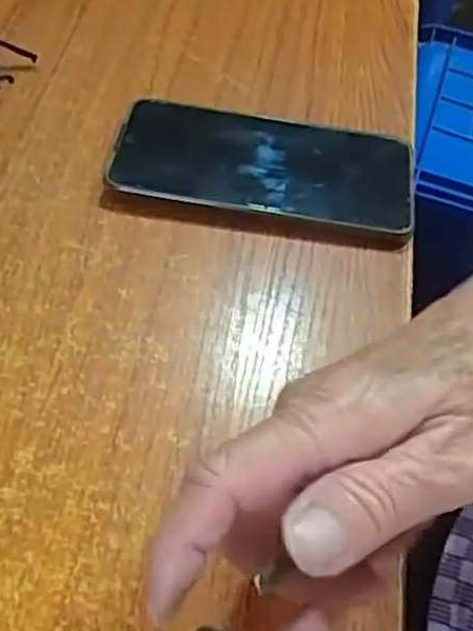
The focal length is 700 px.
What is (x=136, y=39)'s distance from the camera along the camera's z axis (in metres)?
0.47

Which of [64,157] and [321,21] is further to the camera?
[321,21]

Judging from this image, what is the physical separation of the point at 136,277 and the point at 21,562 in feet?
0.46

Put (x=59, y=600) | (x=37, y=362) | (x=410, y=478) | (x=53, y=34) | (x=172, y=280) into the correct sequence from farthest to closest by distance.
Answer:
(x=53, y=34) > (x=172, y=280) > (x=37, y=362) > (x=59, y=600) > (x=410, y=478)

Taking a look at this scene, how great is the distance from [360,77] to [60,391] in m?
0.28

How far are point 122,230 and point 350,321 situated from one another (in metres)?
0.12

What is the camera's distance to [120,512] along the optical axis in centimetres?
27.8

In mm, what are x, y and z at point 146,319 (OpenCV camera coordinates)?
(-43, 2, 331)

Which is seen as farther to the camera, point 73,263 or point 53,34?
point 53,34

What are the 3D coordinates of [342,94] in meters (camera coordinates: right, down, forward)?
(0.066, -0.137, 0.430)

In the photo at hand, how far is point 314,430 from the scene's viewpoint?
7.90 inches

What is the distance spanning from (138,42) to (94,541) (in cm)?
33.4

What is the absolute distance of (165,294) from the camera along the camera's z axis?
34.1cm

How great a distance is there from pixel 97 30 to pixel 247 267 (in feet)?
0.74

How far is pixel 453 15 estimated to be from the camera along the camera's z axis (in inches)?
57.86

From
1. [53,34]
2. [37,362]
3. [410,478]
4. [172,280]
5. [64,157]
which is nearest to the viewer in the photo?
[410,478]

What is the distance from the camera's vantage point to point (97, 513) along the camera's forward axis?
0.28m

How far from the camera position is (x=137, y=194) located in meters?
0.36

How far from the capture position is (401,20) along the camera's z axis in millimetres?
484

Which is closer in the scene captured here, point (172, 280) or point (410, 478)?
point (410, 478)

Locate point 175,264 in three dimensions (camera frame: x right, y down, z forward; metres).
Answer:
(-0.031, -0.026, 0.353)

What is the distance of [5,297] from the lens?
0.33 meters

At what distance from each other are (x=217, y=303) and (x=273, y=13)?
25.0 cm
